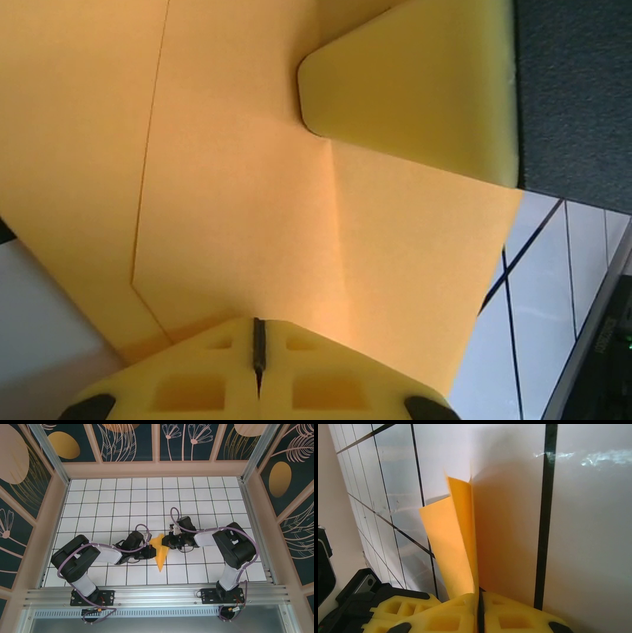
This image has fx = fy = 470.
**I need the approach-axis distance from the fingertips to the paper seen at (x=232, y=124). Answer in meters.**
0.019 meters.

**As seen by the hand camera, should the hand move up or down to line up on the paper seen at (x=232, y=124)?
A) down
B) up**
B

**Sideways adjustment for the paper seen at (x=232, y=124) (meters)?**
Left 0.006 meters.

